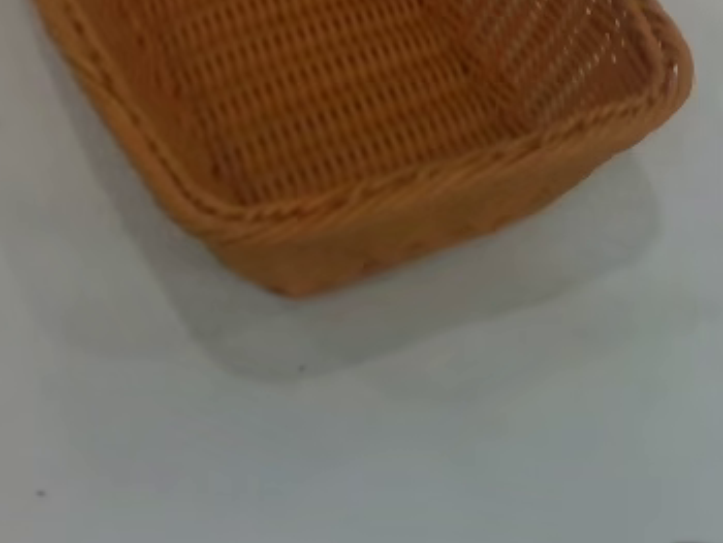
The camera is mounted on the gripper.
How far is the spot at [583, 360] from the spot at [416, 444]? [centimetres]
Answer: The distance is about 7 cm.
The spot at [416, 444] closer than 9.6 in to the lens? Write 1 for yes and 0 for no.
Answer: 0
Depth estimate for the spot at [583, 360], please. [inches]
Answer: Roughly 19 in.
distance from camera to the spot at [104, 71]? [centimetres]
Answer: It's about 43 cm away.
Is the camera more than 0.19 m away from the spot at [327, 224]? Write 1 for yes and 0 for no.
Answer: 1
